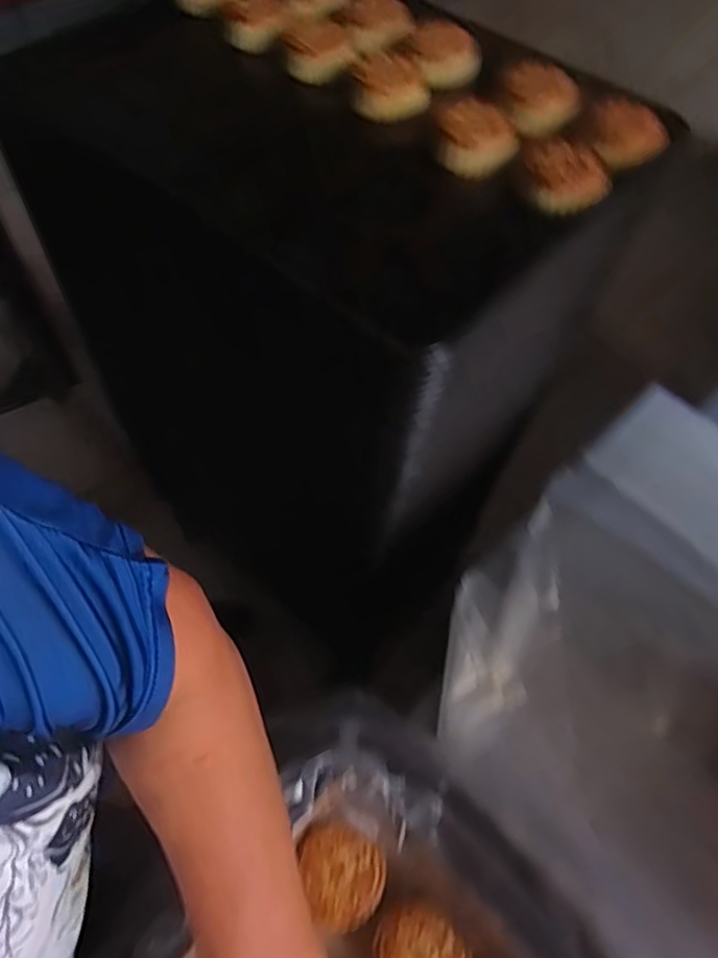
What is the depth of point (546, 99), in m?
0.534
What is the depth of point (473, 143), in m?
0.507
